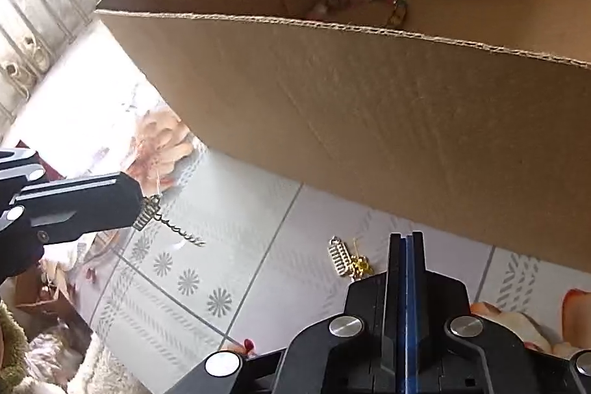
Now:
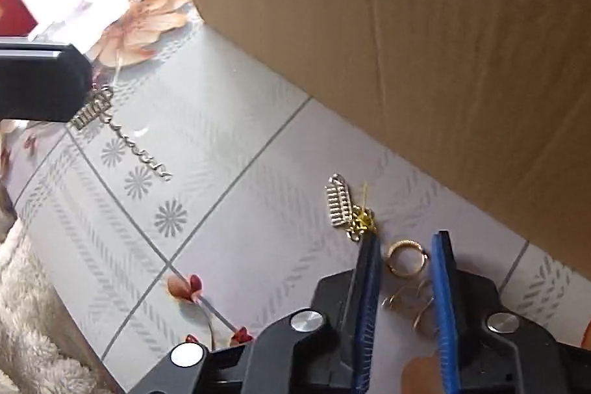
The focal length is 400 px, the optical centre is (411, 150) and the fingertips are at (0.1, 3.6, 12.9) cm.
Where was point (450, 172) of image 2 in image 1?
[420, 212]
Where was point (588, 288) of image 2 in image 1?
[557, 271]
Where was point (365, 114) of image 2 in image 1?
[344, 186]
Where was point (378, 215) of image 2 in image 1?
[371, 259]
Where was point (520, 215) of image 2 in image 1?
[484, 229]
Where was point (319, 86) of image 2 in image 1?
[305, 175]
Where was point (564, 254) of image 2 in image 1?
[531, 249]
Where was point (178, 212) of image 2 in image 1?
[224, 296]
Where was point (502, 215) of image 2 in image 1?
[468, 232]
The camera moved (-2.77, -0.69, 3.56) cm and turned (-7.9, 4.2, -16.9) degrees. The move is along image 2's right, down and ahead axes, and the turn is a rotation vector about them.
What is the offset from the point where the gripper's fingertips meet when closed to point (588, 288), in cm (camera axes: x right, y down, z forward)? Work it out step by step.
Match in image 1: (557, 271)
Lens distortion: too large to triangulate
Depth by eye ≈ 12.3 cm
Right of the camera ≈ 6.1 cm
Down from the camera ≈ 4.8 cm
Offset = (right, down, depth) − fingertips = (6.1, 4.8, 12.3) − (0.1, 3.6, 12.9) = (6.0, 1.2, -0.6) cm
Would the fingertips close on that exact spot? no
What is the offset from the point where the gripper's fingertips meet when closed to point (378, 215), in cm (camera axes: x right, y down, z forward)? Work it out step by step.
Match in image 1: (371, 259)
Lens distortion: small
With the camera's turn undone = (371, 259) rotated by (7.9, -4.2, 16.9) degrees = (321, 183)
Disparity in x = 321 − 378 = -57 px
Pixels from centre = 321 − 411 = -90 px
Depth = (focal length × move right − pixels from centre × move ahead) ÷ disparity = (400 × (-2.77) − (-90) × 3.56) ÷ (-57) = (-1108 − (-320.4)) ÷ (-57) = -787.6 ÷ (-57) = 13.8 cm
Right of the camera = (x − centre x) × depth ÷ focal length = (378 − 411) × 13.8 ÷ 400 = -1.1 cm
Down from the camera = (y − centre y) × depth ÷ focal length = (215 − 150) × 13.8 ÷ 400 = 2.2 cm
Offset = (right, down, depth) − fingertips = (-1.1, 2.2, 13.8) − (0.1, 3.6, 12.9) = (-1.2, -1.4, 0.9) cm
Would the fingertips close on that exact spot? maybe
